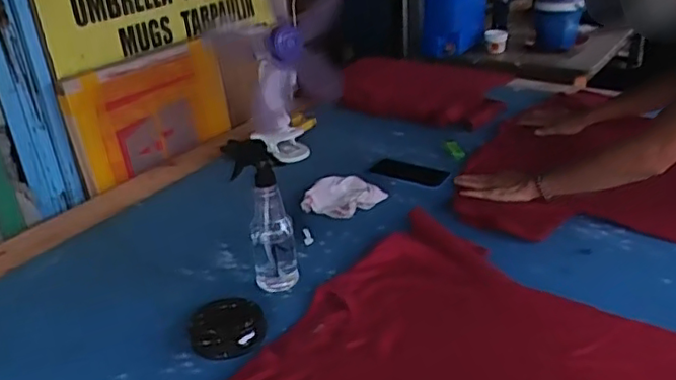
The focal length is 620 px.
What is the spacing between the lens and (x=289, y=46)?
1293mm

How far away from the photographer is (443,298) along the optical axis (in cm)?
94.1

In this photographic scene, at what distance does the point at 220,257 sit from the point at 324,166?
426 millimetres

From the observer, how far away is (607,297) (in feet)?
3.32

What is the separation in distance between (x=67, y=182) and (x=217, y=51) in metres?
0.52

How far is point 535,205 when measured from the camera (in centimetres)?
114.8

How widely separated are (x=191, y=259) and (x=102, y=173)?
0.46 m

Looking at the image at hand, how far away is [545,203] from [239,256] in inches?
22.65

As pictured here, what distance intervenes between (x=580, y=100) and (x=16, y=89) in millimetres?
1334

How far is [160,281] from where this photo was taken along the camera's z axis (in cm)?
107.1

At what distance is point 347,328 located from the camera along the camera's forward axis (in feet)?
2.99

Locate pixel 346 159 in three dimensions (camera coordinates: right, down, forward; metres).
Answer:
(0.019, -0.072, 1.454)

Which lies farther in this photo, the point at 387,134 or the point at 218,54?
the point at 218,54

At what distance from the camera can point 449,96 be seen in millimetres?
1769

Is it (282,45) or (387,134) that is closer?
(282,45)

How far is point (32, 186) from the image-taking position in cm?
140.2

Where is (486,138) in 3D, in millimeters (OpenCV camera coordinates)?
(355, -123, 1468)

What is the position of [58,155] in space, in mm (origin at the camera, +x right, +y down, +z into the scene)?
(-637, -78, 1414)

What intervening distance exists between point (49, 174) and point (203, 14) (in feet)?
1.88

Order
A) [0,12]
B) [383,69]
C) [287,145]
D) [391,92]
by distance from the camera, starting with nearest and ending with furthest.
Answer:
[0,12] → [287,145] → [391,92] → [383,69]

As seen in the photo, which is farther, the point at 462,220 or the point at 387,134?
the point at 387,134

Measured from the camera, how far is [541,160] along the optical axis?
1431 millimetres

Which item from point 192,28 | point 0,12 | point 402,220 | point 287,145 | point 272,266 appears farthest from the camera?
point 192,28
